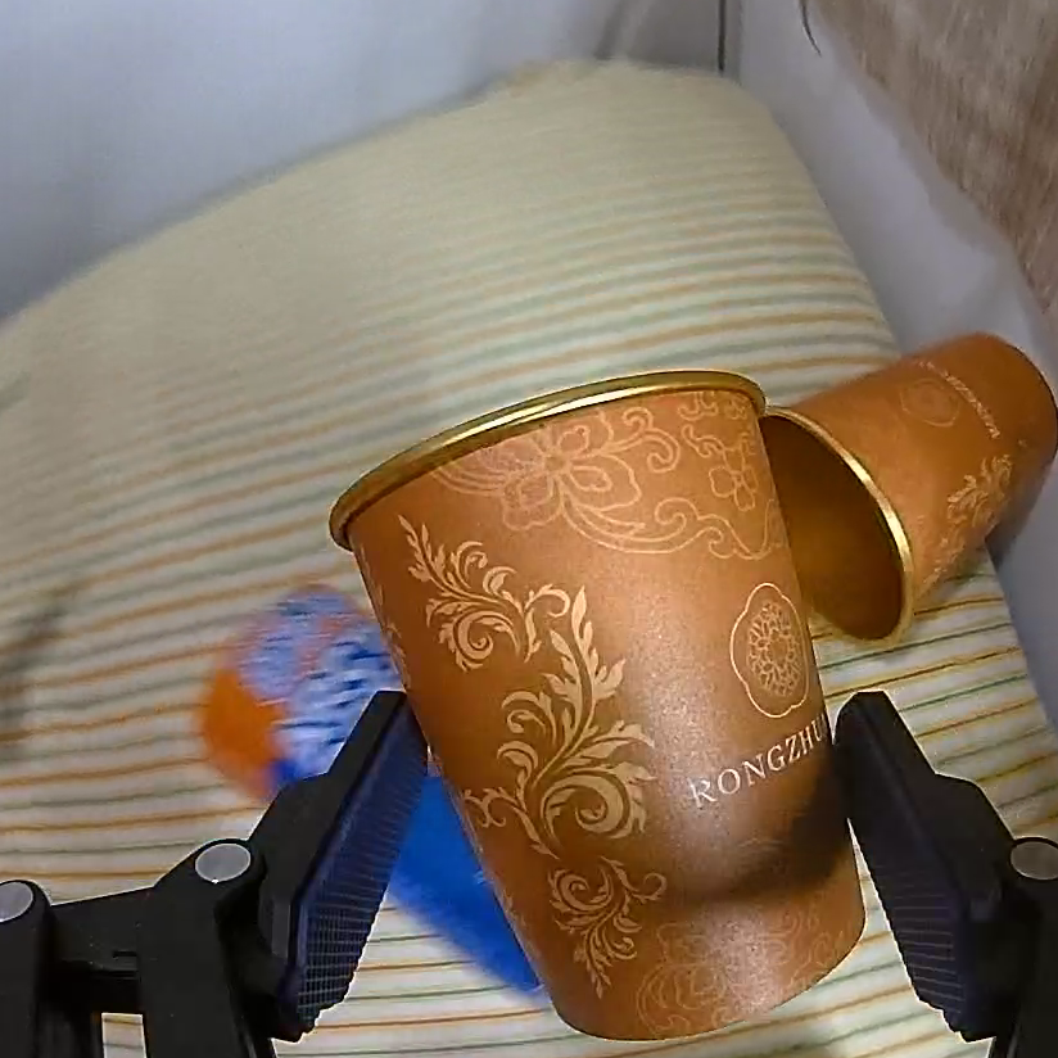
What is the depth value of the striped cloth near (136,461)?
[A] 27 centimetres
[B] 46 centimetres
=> [A]
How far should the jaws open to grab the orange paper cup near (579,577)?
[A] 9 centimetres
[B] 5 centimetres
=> [B]
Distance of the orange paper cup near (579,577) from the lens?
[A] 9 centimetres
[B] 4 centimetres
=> [A]
